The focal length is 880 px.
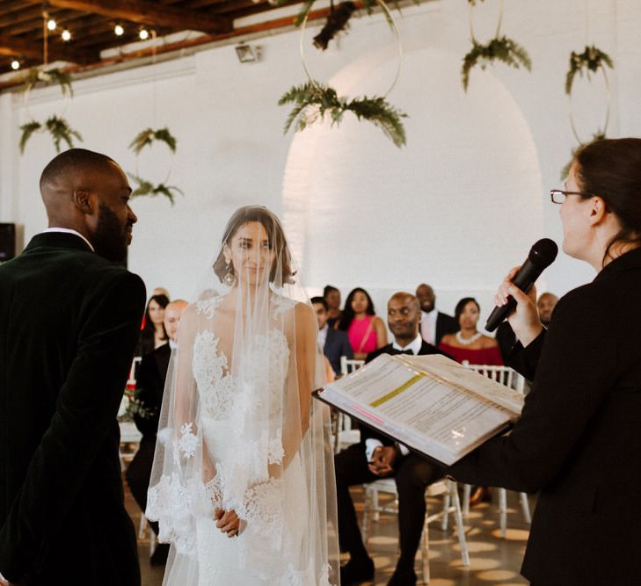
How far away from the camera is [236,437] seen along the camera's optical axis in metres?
3.17

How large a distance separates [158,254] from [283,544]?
28.6 feet

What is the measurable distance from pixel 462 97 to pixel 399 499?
5.67 m

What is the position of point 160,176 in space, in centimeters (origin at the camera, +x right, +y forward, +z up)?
(-207, 1143, 152)

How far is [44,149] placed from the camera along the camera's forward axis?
43.1ft

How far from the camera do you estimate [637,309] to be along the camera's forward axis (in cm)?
162

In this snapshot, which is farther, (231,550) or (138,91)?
(138,91)

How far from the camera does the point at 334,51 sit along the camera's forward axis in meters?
9.20

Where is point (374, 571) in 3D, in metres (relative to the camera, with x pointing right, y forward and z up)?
(0.30, 4.88, -1.54)

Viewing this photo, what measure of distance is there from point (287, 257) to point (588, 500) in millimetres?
2007

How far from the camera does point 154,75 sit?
37.1 feet

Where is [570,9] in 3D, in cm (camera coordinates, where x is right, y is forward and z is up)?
(213, 751, 242)

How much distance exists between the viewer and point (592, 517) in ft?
5.39

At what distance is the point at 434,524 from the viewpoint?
599 cm

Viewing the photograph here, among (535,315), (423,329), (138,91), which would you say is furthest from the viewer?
(138,91)

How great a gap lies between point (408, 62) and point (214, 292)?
267 inches

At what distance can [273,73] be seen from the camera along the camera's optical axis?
32.0ft

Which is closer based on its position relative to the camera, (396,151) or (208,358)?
(208,358)

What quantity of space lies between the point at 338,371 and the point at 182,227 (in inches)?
141

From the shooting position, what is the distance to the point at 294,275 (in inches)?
138

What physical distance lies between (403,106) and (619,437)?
331 inches

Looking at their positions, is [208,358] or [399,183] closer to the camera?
[208,358]

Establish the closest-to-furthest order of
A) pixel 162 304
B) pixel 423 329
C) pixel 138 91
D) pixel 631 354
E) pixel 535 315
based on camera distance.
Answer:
pixel 631 354
pixel 535 315
pixel 162 304
pixel 423 329
pixel 138 91
